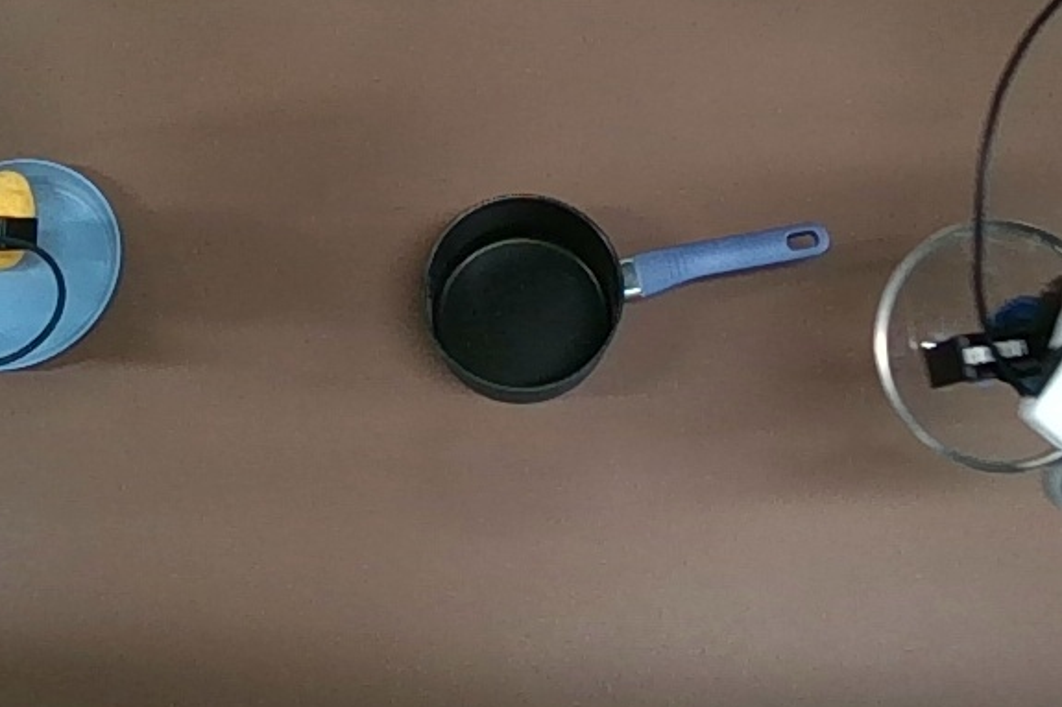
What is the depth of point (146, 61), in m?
1.169
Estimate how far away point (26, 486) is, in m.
1.036
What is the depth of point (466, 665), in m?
0.991
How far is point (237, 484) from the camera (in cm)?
103.8
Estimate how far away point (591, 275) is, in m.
1.089
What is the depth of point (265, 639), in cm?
99.9
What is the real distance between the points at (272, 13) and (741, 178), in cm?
48.4
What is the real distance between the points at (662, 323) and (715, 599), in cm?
24.0
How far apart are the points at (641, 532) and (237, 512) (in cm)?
34.6
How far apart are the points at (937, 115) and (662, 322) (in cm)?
34.0
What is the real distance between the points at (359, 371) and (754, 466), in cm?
35.6
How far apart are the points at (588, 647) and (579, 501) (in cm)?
11.9
